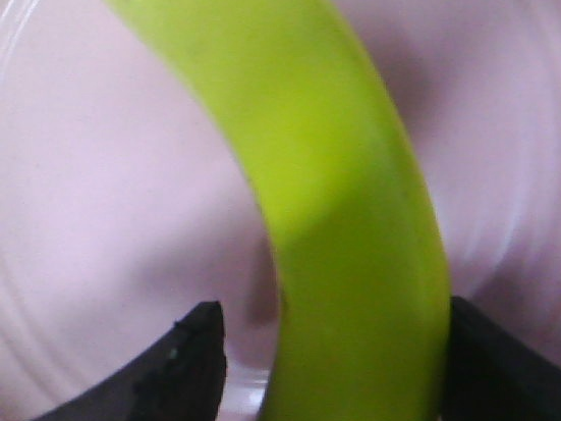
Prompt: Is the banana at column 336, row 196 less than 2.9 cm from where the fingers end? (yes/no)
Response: No

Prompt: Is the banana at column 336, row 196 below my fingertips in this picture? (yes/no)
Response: No

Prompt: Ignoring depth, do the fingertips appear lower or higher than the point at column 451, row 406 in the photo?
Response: Higher

